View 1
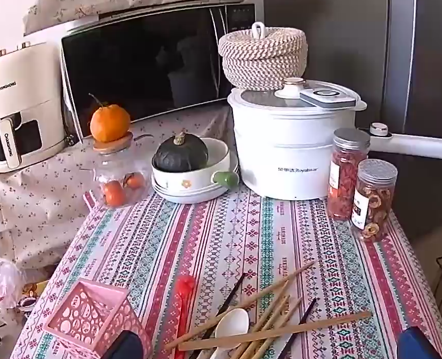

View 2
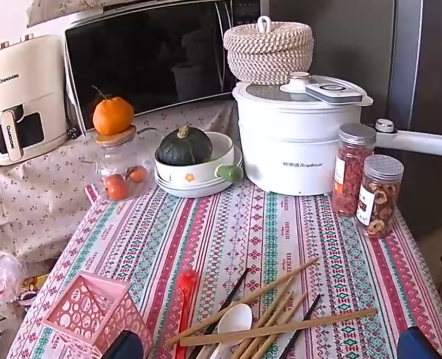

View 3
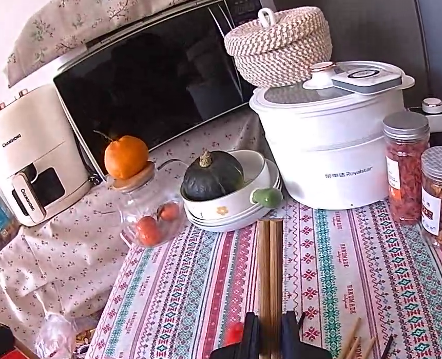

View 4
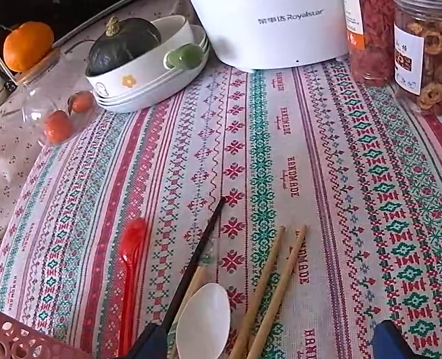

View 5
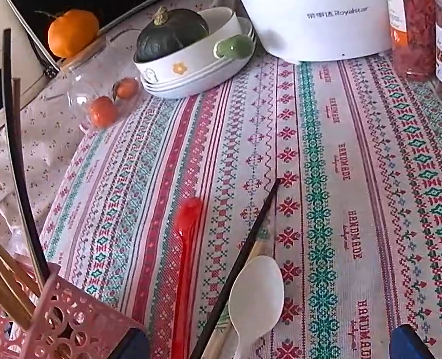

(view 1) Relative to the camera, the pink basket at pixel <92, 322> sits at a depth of 32.8 centimetres.
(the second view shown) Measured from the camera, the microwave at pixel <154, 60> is 67.5 centimetres away.
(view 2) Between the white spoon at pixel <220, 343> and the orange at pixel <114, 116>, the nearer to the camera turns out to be the white spoon.
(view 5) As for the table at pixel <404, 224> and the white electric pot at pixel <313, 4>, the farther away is the white electric pot.
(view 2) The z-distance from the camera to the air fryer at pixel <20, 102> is 62.7 centimetres.
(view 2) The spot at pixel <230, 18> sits 67.6 centimetres from the camera.
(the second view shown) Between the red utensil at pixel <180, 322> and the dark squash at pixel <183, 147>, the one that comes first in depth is the red utensil.
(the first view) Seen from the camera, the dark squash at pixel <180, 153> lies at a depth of 57.7 centimetres.
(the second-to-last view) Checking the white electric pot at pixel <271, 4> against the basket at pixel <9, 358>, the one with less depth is the basket.
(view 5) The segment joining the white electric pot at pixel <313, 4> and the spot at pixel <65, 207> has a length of 38.3 centimetres.
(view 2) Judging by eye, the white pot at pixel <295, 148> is 49.6 centimetres from the camera.
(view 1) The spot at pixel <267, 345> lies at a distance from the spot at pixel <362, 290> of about 15.2 centimetres.
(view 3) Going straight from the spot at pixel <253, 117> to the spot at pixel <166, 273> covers 42.2 centimetres.
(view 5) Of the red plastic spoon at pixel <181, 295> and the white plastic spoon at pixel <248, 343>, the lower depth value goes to the white plastic spoon.
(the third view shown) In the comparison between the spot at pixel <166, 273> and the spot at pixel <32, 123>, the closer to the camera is the spot at pixel <166, 273>.
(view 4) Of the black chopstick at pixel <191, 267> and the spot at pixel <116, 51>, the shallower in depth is the black chopstick at pixel <191, 267>.
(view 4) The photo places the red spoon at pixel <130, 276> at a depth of 23.5 centimetres.
